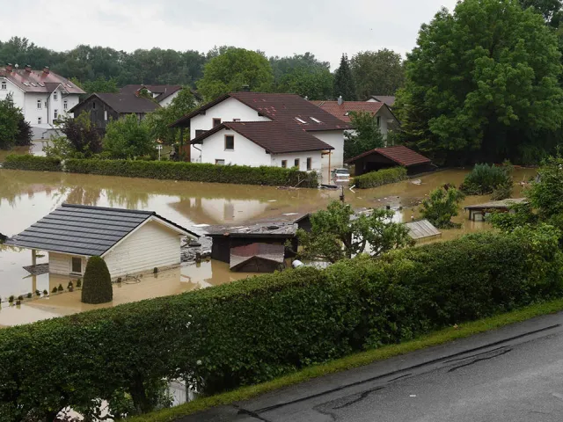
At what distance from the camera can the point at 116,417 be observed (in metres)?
9.19

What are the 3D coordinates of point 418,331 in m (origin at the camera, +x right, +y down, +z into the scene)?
(1.95, 1.71, 11.73)

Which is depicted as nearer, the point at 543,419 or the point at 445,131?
the point at 543,419

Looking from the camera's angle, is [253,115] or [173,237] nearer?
[173,237]

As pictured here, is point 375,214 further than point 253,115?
No

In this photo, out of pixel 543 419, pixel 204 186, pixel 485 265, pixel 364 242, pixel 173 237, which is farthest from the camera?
pixel 204 186

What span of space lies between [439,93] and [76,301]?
130 feet

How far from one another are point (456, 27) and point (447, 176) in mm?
10124

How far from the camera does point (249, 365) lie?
9958 millimetres

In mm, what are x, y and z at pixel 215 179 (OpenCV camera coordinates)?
(-3824, -1825, 48486)

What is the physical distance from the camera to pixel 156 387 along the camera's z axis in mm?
9504

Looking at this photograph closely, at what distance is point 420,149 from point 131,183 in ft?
65.0

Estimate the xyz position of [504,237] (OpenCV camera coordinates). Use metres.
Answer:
(3.48, 0.42, 12.79)

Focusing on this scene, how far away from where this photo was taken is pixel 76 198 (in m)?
42.1

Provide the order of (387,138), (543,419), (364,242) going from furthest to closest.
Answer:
(387,138) → (364,242) → (543,419)

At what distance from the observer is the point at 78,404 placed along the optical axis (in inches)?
350

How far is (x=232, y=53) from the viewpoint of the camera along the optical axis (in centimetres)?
7935

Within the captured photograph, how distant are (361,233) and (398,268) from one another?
8457 mm

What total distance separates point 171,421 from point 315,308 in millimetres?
2538

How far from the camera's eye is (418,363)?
1041cm

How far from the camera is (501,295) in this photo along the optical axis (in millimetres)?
12881

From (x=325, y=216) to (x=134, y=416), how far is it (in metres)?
11.3

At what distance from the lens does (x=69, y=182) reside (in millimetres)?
48991
